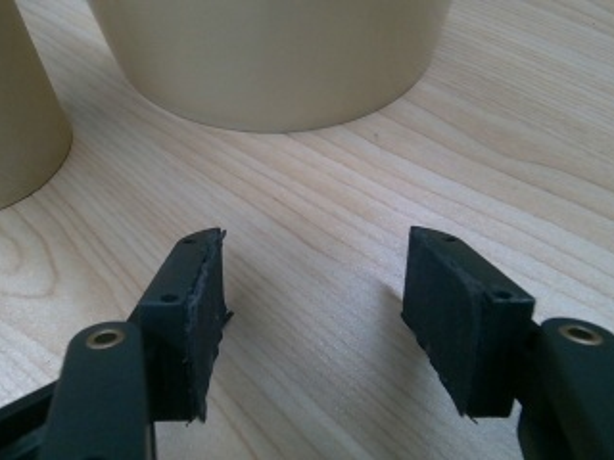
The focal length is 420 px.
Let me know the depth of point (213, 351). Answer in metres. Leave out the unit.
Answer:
0.081
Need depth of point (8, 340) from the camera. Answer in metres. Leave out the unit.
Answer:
0.101
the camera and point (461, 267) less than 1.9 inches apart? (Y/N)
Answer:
N.
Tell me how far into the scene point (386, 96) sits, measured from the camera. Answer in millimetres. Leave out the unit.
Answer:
148
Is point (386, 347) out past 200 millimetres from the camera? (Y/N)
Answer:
N.
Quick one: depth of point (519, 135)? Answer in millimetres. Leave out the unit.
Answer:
148
